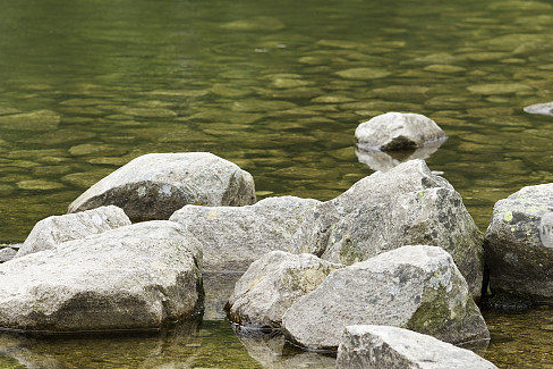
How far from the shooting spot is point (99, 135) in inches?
701

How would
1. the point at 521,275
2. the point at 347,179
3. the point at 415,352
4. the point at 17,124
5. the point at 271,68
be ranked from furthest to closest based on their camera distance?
the point at 271,68
the point at 17,124
the point at 347,179
the point at 521,275
the point at 415,352

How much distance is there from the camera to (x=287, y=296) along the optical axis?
10737 millimetres

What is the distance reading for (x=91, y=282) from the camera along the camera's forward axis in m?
10.5

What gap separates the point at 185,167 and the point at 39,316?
140 inches

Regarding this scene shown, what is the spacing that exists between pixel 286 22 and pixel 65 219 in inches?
589

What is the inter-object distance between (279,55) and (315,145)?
6336 mm

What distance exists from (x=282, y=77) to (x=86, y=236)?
32.6ft

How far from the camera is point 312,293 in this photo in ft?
33.8

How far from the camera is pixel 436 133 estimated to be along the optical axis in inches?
693

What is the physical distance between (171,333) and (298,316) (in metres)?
0.65

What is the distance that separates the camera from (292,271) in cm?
1070

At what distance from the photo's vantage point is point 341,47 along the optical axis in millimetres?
24192

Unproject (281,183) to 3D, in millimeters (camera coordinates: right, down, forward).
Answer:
(31, -7, 15342)

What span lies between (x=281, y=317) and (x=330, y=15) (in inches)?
668

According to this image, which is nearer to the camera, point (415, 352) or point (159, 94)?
point (415, 352)

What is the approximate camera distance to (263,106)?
1955 centimetres

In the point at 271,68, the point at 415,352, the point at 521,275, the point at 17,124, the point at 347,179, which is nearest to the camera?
the point at 415,352

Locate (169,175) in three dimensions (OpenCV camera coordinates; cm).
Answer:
(-59, -5, 1385)

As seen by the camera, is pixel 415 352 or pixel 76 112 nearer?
pixel 415 352

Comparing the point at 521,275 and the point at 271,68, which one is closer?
the point at 521,275

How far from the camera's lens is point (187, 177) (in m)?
13.8

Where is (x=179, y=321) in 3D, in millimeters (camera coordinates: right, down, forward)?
(-424, 601, 10966)
